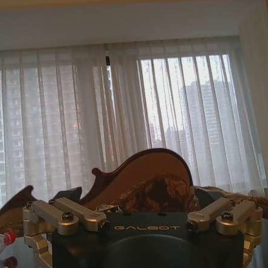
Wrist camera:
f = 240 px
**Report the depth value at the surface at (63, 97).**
~2.645 m

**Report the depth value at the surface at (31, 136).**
~2.536 m

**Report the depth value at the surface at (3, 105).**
~2.542 m

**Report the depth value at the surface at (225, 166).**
~2.779 m

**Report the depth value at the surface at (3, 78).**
~2.583 m

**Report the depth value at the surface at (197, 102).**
~2.868 m

